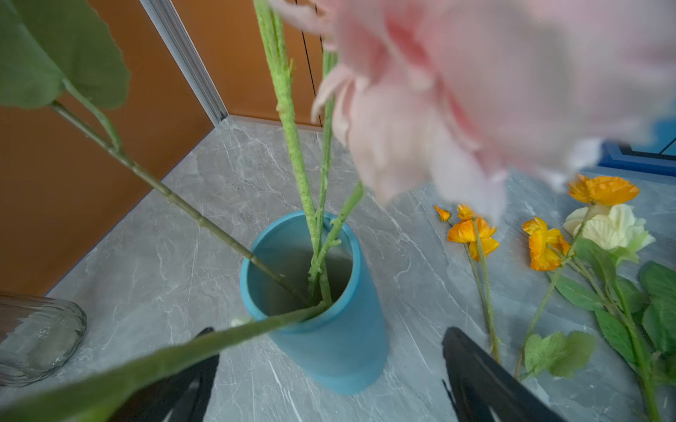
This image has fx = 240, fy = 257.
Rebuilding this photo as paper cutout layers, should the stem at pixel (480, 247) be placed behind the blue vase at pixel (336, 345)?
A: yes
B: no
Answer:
A: yes
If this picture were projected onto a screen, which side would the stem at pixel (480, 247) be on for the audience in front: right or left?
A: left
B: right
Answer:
B: right
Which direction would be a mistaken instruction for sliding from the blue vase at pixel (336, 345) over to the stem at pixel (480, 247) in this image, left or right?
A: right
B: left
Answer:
B: left
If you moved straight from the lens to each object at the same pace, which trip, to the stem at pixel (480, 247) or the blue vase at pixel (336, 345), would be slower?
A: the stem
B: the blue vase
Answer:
A: the stem
